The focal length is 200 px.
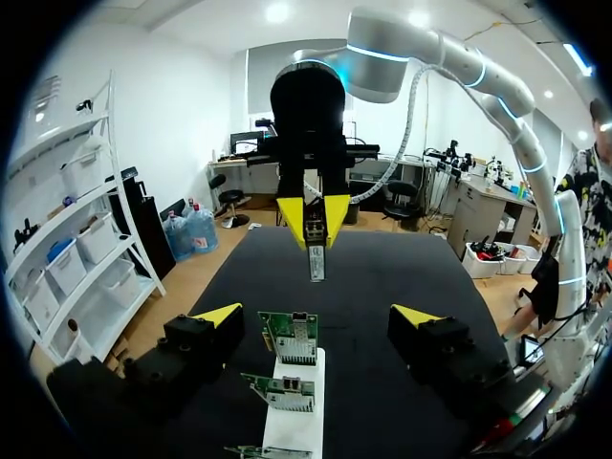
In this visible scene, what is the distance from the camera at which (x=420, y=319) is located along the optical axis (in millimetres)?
78

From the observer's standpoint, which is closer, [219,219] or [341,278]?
[341,278]

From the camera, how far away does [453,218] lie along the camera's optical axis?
1.782m

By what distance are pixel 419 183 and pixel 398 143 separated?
2.064ft

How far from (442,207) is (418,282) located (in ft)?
8.401

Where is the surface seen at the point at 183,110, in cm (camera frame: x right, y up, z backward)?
(-156.6, 146.2, -166.3)

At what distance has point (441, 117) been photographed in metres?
2.105

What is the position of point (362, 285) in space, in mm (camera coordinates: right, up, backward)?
(109, -118, -442)

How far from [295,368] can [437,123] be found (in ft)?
10.367

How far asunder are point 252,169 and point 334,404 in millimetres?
3273

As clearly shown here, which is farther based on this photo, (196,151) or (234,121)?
(234,121)

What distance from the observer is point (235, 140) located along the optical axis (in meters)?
2.752

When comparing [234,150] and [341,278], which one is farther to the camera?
[234,150]

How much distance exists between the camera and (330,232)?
0.146 metres

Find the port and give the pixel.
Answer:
(301, 328)

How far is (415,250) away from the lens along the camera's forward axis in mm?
552

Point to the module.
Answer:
(316, 256)

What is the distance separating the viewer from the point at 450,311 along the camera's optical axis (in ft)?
1.136

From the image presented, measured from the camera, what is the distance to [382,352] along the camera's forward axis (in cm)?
29.2
